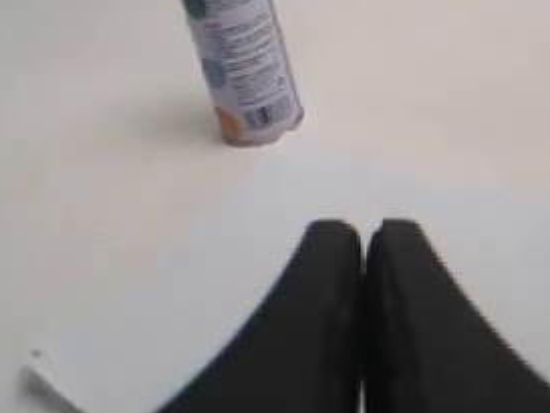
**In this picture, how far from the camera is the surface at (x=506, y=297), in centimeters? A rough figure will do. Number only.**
49

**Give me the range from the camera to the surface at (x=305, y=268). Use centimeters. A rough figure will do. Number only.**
10

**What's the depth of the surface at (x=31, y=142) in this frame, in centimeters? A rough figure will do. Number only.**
78

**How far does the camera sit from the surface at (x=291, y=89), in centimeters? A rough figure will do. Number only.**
68

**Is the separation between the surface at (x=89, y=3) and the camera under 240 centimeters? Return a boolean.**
True

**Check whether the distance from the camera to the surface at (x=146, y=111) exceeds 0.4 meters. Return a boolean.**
True

